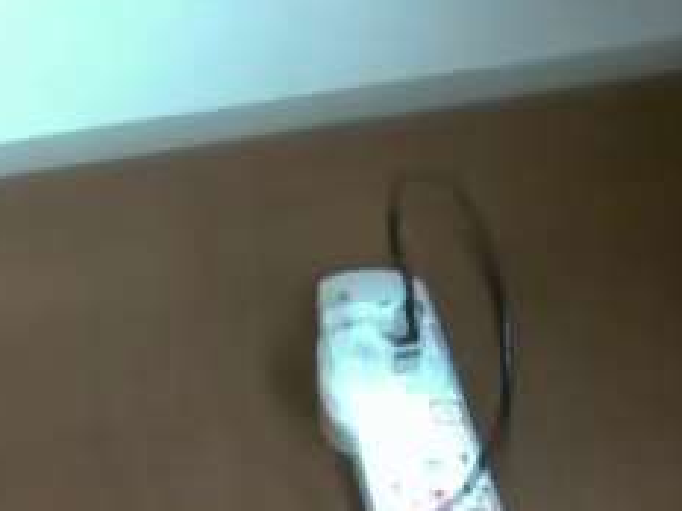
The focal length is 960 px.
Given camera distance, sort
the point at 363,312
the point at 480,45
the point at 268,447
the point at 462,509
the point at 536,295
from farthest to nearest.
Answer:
the point at 480,45
the point at 536,295
the point at 363,312
the point at 268,447
the point at 462,509

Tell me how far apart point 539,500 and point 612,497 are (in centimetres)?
4.0

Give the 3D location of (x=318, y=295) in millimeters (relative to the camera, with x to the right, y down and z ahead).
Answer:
(-16, 27, 641)

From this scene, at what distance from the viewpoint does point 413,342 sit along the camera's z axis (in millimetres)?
552

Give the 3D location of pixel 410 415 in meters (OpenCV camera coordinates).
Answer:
(0.037, 0.090, 0.548)

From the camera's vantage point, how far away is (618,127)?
766mm

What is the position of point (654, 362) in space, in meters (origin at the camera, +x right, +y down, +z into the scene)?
(0.183, 0.067, 0.628)

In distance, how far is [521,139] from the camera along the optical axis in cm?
75.1

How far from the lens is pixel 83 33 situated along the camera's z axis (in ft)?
2.126

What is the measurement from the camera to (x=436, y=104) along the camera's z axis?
77.1 centimetres

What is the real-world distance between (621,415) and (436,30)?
12.00 inches

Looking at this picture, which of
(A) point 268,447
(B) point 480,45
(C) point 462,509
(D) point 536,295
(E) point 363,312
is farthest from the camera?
(B) point 480,45

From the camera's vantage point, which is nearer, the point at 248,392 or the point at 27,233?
the point at 248,392

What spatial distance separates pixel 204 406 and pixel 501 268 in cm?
22.0

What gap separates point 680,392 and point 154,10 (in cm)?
40.8

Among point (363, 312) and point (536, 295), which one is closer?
point (363, 312)

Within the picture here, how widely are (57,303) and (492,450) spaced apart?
28.9 centimetres

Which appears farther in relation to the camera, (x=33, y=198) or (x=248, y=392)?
(x=33, y=198)

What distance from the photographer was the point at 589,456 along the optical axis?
0.581m

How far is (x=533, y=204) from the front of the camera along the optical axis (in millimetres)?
710

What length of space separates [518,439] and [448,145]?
24.6cm

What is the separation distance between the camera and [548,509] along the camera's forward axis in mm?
555

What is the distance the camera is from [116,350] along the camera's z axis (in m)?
0.599
